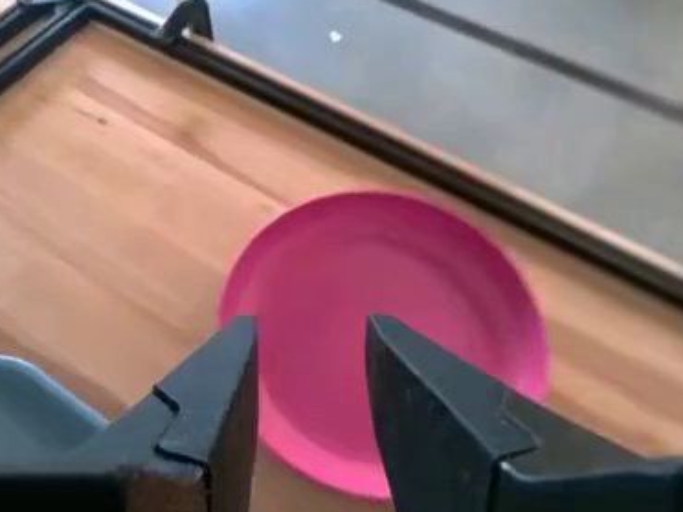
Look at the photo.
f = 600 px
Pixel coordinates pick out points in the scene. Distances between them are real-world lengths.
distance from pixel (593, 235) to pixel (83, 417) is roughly four hundred fifty-two millimetres
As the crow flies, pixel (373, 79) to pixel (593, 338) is one thousand four hundred seventy-one millimetres.
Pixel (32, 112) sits five hundred seventy-seven millimetres from the camera.
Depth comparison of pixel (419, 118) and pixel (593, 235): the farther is pixel (419, 118).
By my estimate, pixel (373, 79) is one thousand eight hundred fifty-two millimetres from the camera.
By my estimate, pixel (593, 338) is five hundred nineteen millimetres from the camera.
